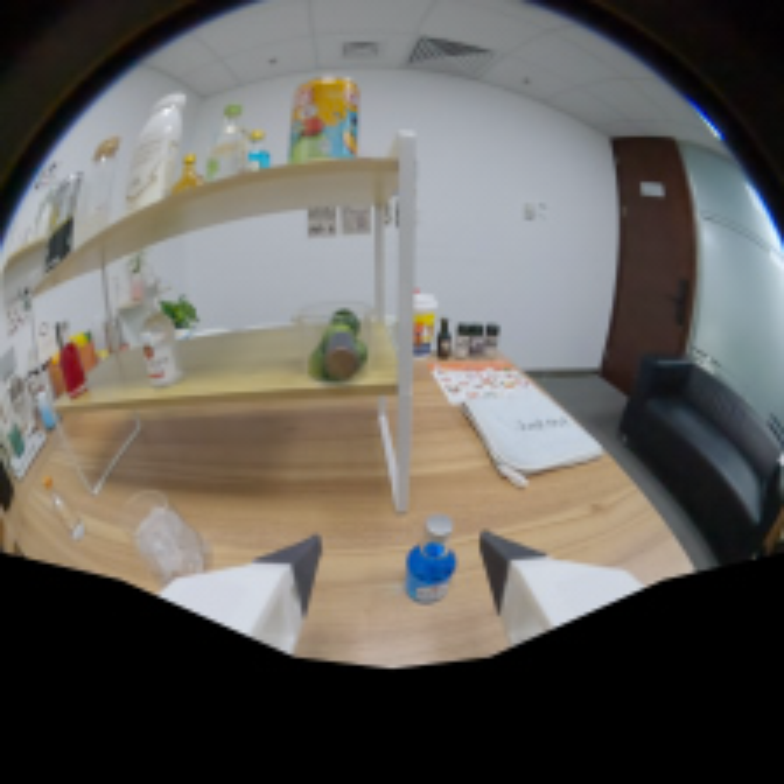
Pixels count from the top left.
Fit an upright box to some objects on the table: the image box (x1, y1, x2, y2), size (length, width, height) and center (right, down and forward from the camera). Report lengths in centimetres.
1. blue bottle: [406, 514, 455, 602]; [3.6, 2.4, 10.1]; [3.0, 13.7, 20.4] cm

